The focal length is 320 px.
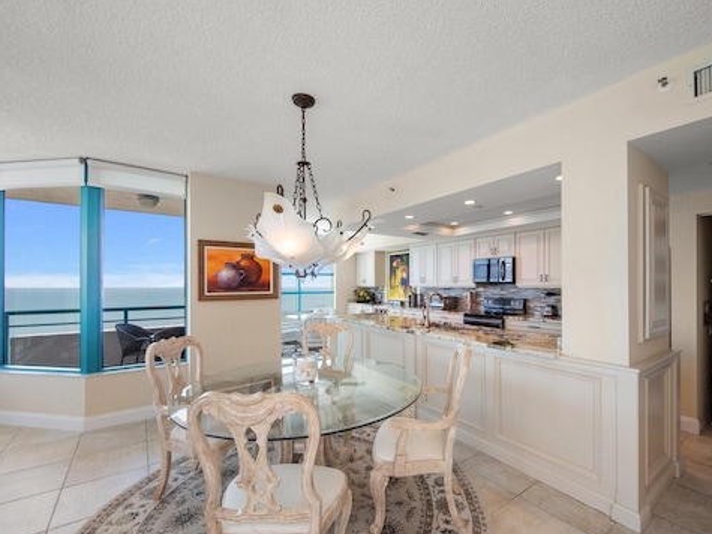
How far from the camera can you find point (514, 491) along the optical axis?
2.11 meters

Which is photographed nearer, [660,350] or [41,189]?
[660,350]

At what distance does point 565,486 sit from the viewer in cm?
205

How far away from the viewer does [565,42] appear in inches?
59.0

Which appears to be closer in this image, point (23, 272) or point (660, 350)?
point (660, 350)

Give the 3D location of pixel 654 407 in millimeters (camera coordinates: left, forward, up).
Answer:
(-1945, 1914, -909)

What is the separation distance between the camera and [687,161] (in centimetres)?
202

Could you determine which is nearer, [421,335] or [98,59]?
[98,59]

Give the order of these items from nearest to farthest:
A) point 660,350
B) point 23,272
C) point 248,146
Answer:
1. point 660,350
2. point 248,146
3. point 23,272

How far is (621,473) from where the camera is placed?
70.2 inches

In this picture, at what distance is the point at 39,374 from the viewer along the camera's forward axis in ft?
11.5

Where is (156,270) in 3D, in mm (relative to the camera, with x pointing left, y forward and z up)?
(2561, 4431, -51)

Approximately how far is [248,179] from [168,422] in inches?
104

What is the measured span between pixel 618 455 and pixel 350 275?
6.01 metres

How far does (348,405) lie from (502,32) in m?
2.13

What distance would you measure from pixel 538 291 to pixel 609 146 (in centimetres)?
316

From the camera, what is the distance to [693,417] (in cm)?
282

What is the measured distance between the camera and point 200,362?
2641 millimetres

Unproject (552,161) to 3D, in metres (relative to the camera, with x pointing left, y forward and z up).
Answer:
(-1.39, 2.14, 0.74)

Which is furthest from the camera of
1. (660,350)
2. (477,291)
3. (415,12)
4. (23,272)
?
(477,291)

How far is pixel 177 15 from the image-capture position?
4.85 ft

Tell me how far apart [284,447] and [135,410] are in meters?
2.32

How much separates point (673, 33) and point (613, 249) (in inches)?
42.9
